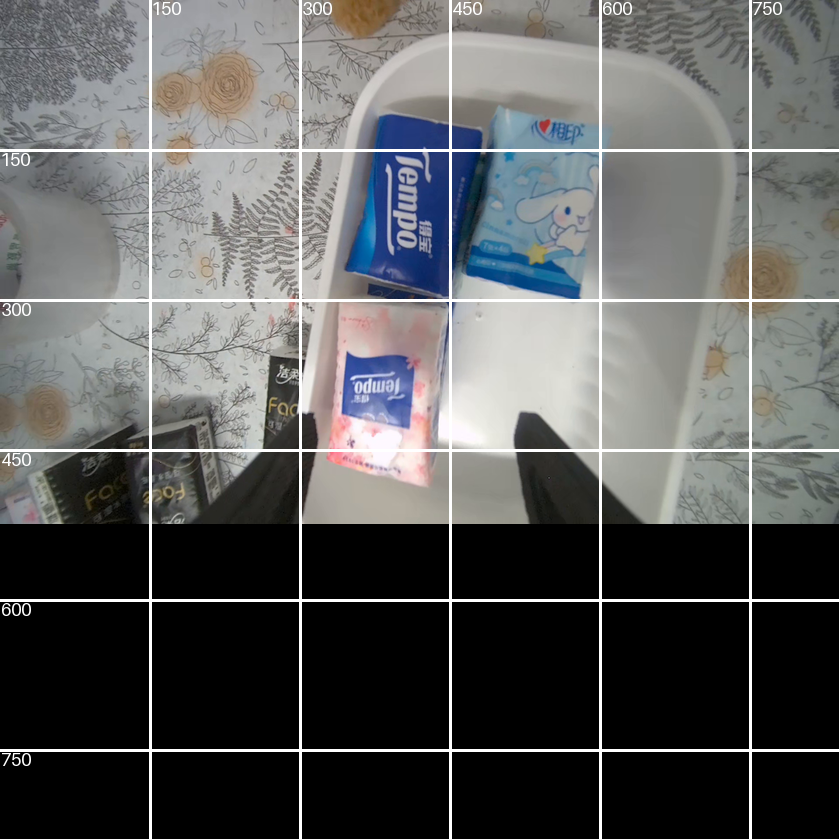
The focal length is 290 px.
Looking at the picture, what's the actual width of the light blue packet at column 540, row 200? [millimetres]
about 46 mm
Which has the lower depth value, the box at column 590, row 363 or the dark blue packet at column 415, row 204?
the dark blue packet
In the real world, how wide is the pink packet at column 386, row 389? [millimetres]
about 48 mm
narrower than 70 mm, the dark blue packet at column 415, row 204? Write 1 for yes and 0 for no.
1
